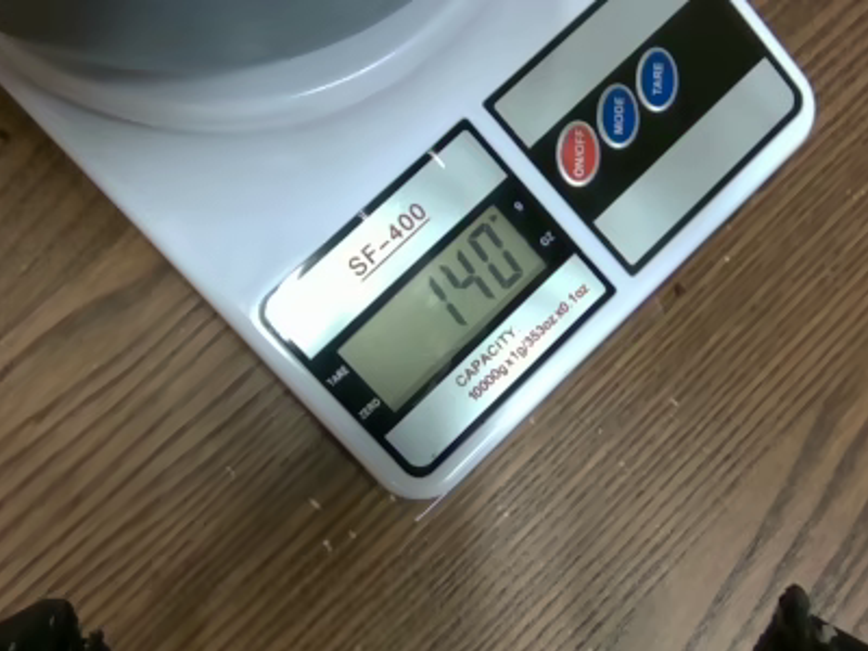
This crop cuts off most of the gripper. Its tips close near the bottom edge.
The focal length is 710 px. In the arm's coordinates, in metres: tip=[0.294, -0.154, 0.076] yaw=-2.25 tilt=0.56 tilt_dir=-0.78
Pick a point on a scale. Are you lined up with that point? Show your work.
Scale: at (385, 326)
Spot straight below the gripper: (408, 557)
Offset right in the image ≈ -0.007 m
Offset up in the image ≈ 0.055 m
Image right, in the arm's axes = (cos(yaw), sin(yaw)) = (cos(-2.25), sin(-2.25)) = (-0.628, -0.778)
Image up, in the arm's axes = (-sin(yaw), cos(yaw)) = (0.778, -0.628)
Move = offset right × image right + offset up × image up = -0.007 × (-0.628, -0.778) + 0.055 × (0.778, -0.628) = (0.047, -0.029) m
New position = tip + move = (0.294, -0.154) + (0.047, -0.029) = (0.341, -0.183) m
Length of the move = √(0.047² + (-0.029)²) = 0.055 m
Lined up (within 0.02 m)? 0.055 ≥ 0.02, so no
